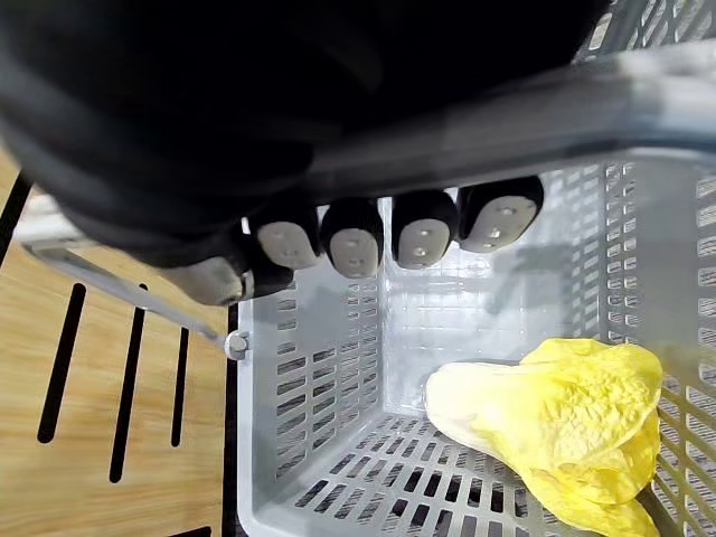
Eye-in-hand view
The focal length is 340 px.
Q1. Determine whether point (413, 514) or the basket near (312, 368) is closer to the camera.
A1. I'd say point (413, 514).

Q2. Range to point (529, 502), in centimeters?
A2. Roughly 22.6 cm.

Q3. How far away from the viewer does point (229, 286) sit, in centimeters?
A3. 9.4 cm from the camera.

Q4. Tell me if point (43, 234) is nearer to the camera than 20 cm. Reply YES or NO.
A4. YES

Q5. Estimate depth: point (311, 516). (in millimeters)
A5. Approximately 215 mm.

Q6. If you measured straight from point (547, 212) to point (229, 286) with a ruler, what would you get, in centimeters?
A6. Estimated: 31.4 cm.

